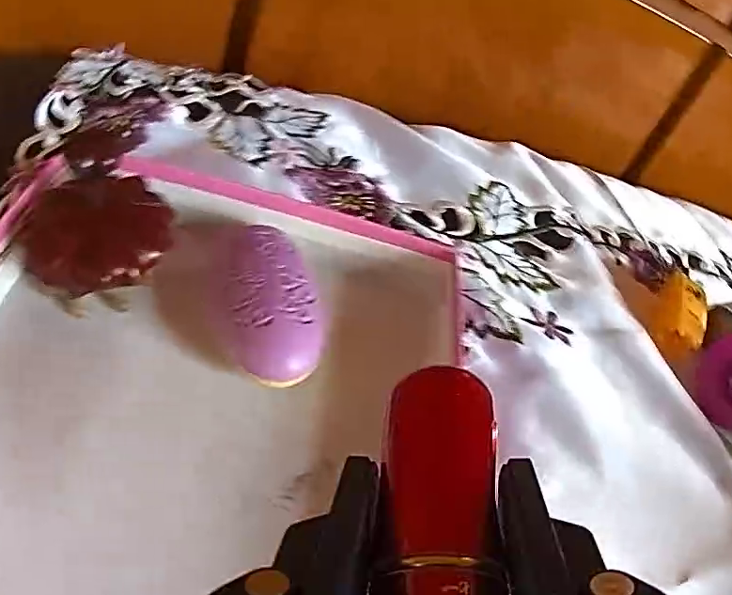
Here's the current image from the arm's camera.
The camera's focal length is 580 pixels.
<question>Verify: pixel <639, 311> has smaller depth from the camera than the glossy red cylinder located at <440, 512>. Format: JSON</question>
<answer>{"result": false}</answer>
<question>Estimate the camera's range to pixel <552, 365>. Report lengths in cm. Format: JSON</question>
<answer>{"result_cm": 26.4}</answer>
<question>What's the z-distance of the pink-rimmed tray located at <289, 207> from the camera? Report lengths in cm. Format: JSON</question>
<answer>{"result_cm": 24.9}</answer>
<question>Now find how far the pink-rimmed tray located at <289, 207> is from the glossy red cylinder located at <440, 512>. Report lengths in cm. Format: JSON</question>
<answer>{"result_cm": 17.7}</answer>
